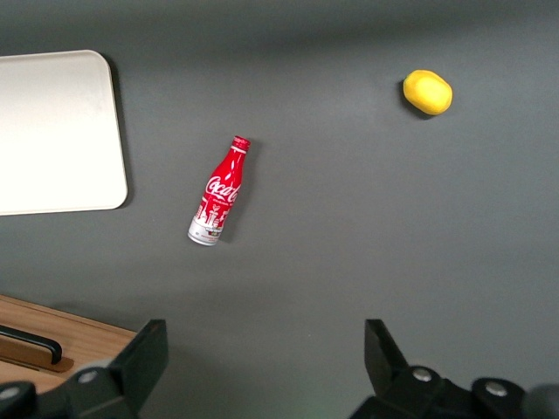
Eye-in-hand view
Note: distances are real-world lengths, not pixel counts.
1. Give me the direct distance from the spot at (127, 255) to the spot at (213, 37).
Somewhere around 16.1 inches.
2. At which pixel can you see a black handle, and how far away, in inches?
(33, 338), 20.4 inches
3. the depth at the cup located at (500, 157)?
I can't see the cup here.
